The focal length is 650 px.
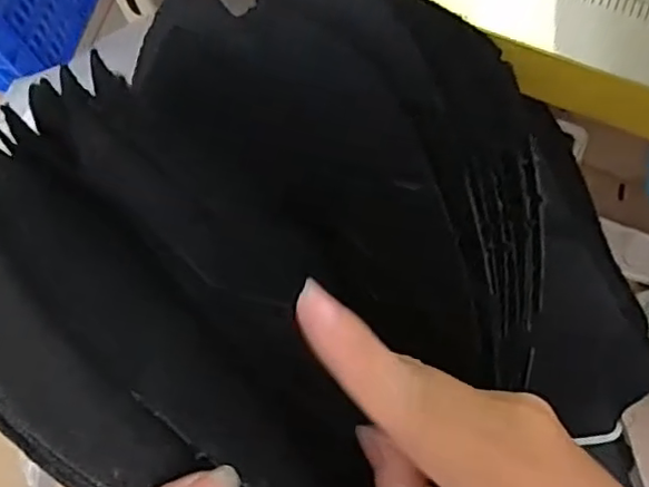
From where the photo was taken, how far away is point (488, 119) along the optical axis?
9.70 inches

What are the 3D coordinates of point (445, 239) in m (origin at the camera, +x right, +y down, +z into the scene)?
(0.044, -0.002, 0.240)

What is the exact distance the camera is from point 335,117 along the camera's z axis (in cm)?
24.5

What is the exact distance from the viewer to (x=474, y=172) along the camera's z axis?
241 mm

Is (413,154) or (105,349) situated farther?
(413,154)

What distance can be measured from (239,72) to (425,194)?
86 millimetres

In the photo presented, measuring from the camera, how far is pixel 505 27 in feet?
0.865

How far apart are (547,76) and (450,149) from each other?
0.064 meters

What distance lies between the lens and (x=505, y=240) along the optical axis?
0.247 m

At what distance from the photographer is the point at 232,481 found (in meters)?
0.199

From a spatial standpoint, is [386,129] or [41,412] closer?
[41,412]

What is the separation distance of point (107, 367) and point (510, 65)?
7.64 inches

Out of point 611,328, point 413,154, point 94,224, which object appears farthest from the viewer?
point 611,328

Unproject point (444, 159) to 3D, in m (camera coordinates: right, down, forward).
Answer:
(0.044, -0.031, 0.238)

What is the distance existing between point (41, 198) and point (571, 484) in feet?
0.589

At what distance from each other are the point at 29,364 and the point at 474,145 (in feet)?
0.545

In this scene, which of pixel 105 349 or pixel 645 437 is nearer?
pixel 105 349

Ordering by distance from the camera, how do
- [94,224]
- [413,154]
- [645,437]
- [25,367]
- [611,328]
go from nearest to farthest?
1. [25,367]
2. [94,224]
3. [413,154]
4. [611,328]
5. [645,437]

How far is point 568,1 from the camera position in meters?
0.266

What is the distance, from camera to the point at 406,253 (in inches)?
9.69

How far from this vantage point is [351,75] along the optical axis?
0.793ft

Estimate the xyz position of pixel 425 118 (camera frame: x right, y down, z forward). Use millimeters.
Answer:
(37, -46, 237)
